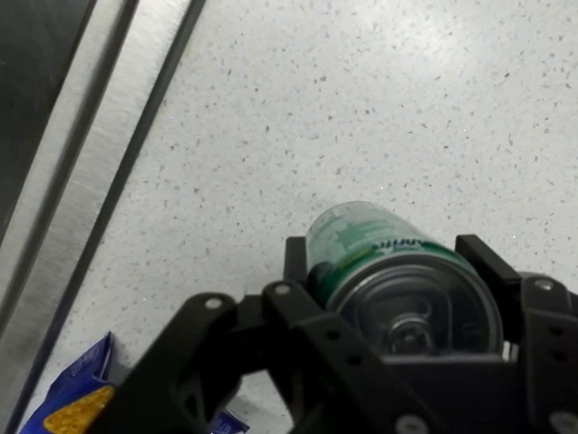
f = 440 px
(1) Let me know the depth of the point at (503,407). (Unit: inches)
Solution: 3.3 in
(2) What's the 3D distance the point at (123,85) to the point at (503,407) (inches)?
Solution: 8.4 in
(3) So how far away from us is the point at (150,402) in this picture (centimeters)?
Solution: 8.5 cm
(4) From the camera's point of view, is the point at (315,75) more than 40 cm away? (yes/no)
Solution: No
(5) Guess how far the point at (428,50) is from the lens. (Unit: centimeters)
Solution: 24.5 cm
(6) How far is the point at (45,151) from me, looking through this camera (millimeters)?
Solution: 226 mm
